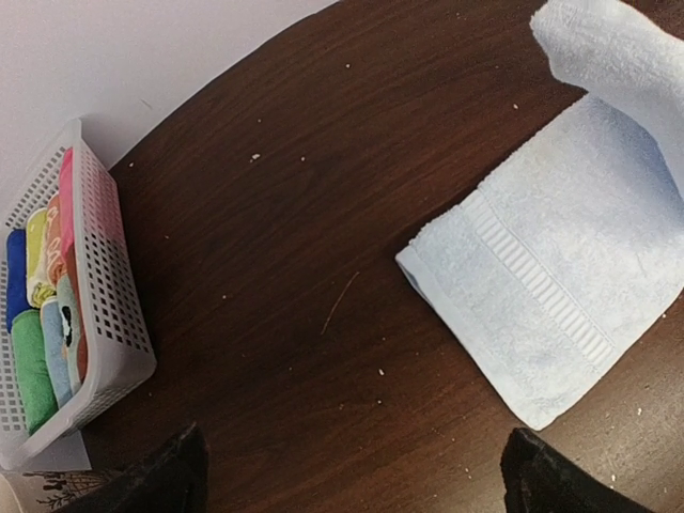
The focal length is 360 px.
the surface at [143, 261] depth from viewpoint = 35.0 cm.
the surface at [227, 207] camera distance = 33.2 cm.
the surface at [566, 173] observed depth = 24.0 cm.
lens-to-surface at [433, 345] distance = 24.4 cm.
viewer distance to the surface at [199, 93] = 40.8 cm.
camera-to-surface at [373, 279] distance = 27.0 cm.
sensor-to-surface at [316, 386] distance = 26.0 cm.
